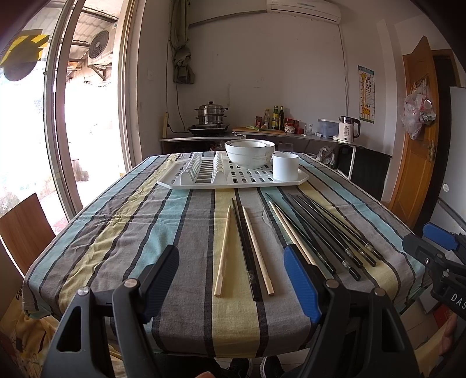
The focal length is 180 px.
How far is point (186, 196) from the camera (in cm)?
38.2
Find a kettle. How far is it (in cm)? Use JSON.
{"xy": [347, 135], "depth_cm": 122.1}
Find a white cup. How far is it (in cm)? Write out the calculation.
Location: (285, 162)
Opposite edges: (272, 166), (298, 167)
Size in pixels = sqrt((298 - 272)^2 + (167 - 166)^2) = 26 px
Physical size ≈ 6.5 cm
Distance from the camera = focal length * physical size / size in pixels = 180 * 6.5 / 26 = 45.0 cm
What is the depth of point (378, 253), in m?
0.201
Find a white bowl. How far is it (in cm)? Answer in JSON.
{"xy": [251, 154], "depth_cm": 48.6}
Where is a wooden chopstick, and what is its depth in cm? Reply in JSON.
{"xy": [267, 281], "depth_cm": 18.1}
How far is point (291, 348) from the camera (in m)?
0.125
